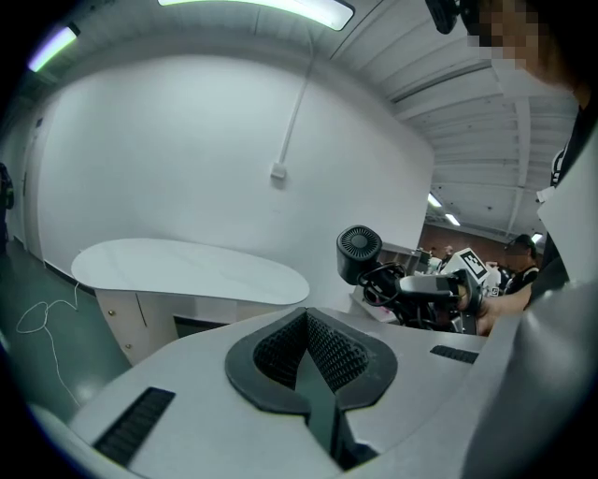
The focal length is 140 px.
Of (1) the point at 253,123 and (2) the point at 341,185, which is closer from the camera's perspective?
(1) the point at 253,123

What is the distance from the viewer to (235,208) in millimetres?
868

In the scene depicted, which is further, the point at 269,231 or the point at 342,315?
the point at 269,231

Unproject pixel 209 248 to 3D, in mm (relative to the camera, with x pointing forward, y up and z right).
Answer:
(831, -59, -596)

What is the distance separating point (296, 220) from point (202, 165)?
0.74 metres

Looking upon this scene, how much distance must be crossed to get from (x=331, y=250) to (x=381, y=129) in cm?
126.3

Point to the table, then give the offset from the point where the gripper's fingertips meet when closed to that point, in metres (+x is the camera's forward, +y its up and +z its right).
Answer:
(187, 268), offset (0.421, -0.080, -0.521)

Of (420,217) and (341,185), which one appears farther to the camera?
(420,217)

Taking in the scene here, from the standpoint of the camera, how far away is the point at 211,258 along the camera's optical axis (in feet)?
2.32

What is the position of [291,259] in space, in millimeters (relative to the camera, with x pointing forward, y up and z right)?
(1081, -157, -68)

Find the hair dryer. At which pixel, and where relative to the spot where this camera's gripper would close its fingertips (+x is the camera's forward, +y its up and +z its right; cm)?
[360,253], offset (10.5, 3.2, 8.7)

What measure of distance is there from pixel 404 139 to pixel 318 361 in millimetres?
1945

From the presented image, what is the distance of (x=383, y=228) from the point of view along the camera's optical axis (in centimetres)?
131.3

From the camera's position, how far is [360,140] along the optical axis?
3.296 ft

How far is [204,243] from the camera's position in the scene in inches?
33.66

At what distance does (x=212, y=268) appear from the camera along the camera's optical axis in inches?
24.25

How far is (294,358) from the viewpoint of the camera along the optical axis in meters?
0.09

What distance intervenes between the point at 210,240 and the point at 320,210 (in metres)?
0.82

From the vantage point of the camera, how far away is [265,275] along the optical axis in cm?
70.7
